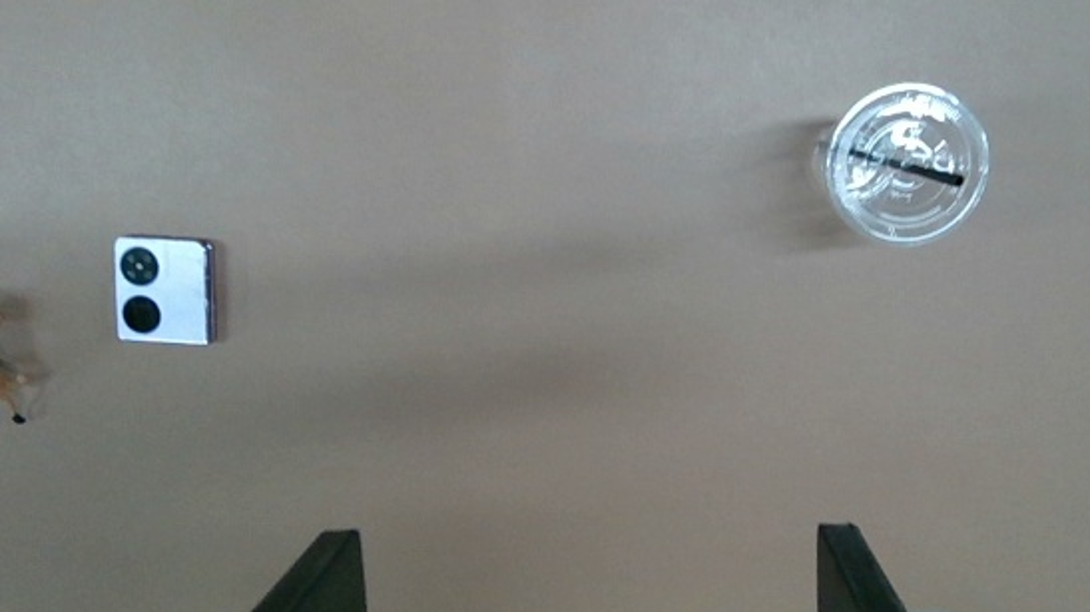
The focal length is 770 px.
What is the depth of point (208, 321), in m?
0.62
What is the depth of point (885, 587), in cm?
12.3
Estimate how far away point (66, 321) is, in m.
0.64
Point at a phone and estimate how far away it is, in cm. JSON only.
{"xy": [166, 306], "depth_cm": 61.9}
